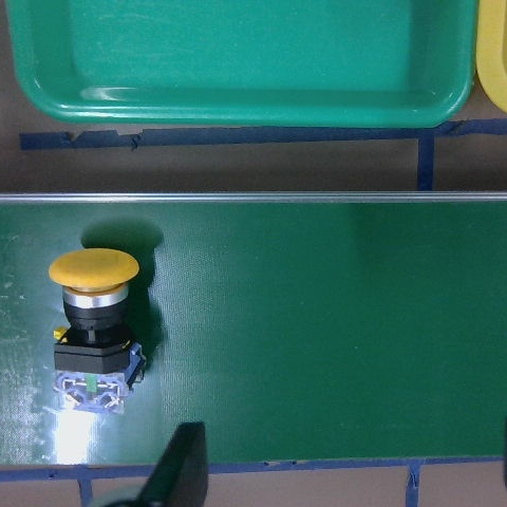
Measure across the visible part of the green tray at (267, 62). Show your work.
True size ≈ 24.9 cm
Opposite edges: (15, 63), (472, 63)
Size in pixels = 472 - 15 = 457 px
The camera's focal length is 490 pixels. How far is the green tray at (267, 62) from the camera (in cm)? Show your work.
Distance from the camera = focal length · true size / size in pixels = 490 · 24.9 / 457 = 26.7 cm
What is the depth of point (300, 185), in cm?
30.9
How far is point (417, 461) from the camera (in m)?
0.366
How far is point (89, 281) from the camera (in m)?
0.228
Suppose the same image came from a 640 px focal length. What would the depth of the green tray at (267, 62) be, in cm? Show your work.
Distance from the camera = focal length · true size / size in pixels = 640 · 24.9 / 457 = 34.9 cm
